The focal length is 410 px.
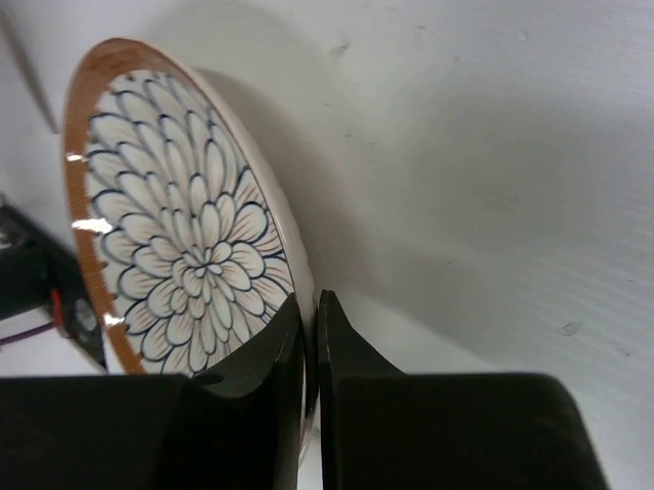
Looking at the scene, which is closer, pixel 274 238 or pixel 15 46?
pixel 274 238

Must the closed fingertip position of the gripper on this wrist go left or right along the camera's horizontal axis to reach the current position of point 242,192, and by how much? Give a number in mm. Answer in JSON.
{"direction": "left", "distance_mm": 32}

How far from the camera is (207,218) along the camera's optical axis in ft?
0.64

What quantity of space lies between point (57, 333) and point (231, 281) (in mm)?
326

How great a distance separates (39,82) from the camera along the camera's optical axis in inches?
10.94

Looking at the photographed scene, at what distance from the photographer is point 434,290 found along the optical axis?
0.14 metres

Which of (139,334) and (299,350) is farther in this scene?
(139,334)

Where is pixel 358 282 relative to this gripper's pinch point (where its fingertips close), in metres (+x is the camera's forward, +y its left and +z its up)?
(0.015, -0.017, 0.005)

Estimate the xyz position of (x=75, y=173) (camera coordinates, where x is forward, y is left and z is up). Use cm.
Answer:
(23.1, 14.7, 4.3)

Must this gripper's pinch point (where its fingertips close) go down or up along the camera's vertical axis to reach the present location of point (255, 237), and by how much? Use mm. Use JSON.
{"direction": "up", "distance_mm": 24}

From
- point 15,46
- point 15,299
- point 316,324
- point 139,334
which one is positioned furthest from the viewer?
point 15,299

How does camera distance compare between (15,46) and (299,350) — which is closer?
(299,350)

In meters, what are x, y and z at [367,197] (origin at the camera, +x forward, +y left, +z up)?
(0.150, -0.014, 0.019)

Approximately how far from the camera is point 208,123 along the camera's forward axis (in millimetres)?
171

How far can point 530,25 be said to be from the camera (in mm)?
105

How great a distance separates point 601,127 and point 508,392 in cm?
10.0

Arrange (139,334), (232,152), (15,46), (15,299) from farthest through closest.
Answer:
(15,299) > (15,46) > (139,334) > (232,152)

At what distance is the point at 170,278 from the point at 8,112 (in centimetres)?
23.2

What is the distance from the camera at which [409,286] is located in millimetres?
151

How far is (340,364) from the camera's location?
0.264ft

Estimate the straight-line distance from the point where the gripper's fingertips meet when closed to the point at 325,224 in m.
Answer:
0.03

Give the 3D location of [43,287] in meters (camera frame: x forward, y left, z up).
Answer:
(0.364, 0.260, -0.036)

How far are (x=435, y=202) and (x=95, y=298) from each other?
0.22m

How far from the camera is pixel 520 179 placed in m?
0.12

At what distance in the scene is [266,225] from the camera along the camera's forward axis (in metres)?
0.17

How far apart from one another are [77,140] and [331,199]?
0.16m

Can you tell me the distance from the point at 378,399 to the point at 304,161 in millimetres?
140
